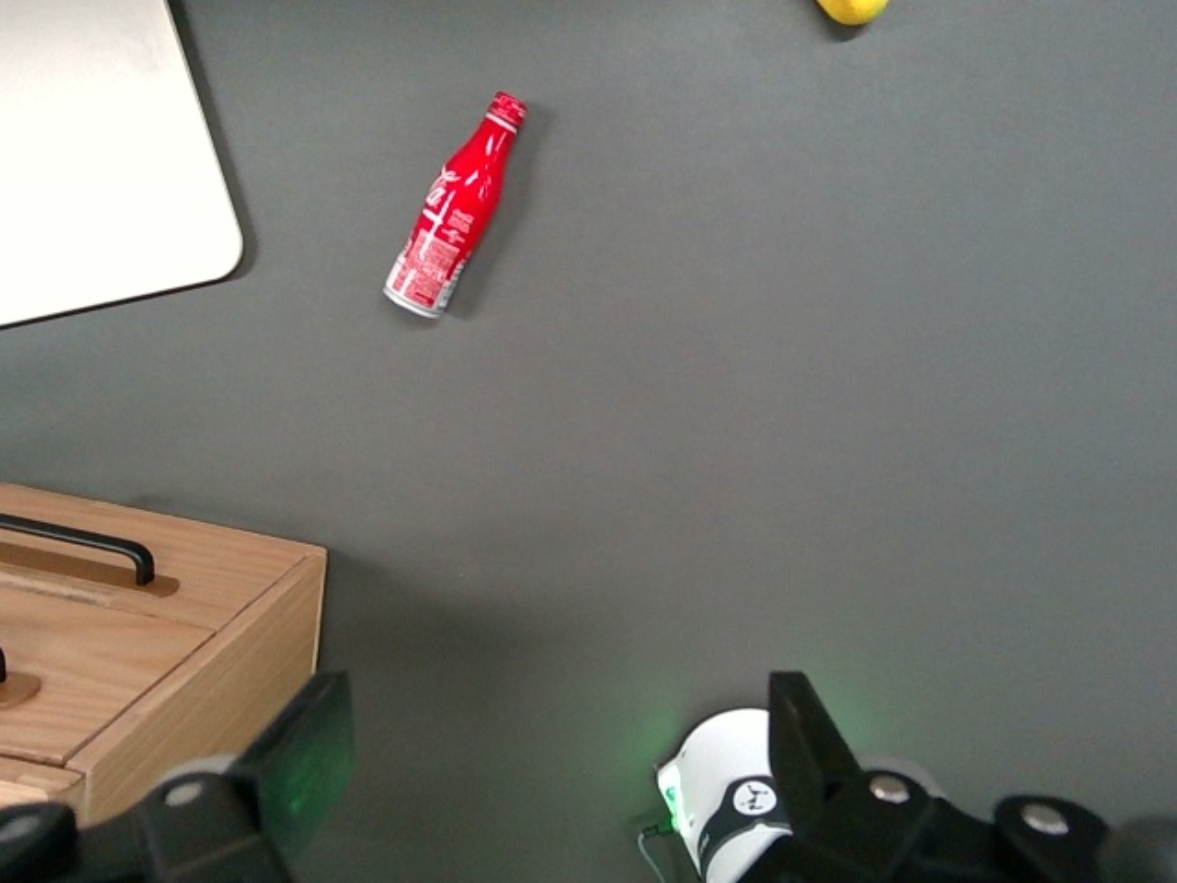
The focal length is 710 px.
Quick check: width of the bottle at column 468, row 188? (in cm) Roughly 5.1 cm.
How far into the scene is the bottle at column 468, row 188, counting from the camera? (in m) Roughly 0.556 m.
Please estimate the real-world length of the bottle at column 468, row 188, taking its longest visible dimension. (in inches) Roughly 7.3 in.
